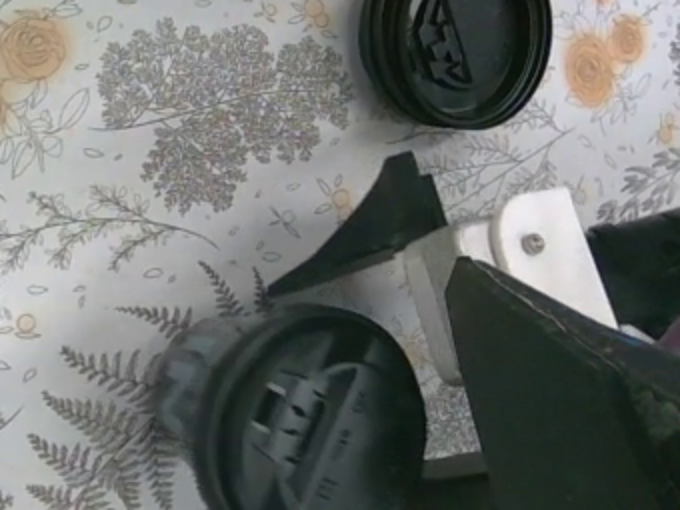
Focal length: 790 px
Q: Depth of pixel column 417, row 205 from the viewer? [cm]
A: 28.2 centimetres or so.
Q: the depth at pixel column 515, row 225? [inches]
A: Somewhere near 8.3 inches.
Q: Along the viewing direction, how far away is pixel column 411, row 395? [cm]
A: Looks like 29.4 centimetres.
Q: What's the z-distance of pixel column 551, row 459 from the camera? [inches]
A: Around 4.4 inches.
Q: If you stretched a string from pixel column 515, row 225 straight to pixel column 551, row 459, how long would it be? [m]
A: It comes to 0.107 metres.
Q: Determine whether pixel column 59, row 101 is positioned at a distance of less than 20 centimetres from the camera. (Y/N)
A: N
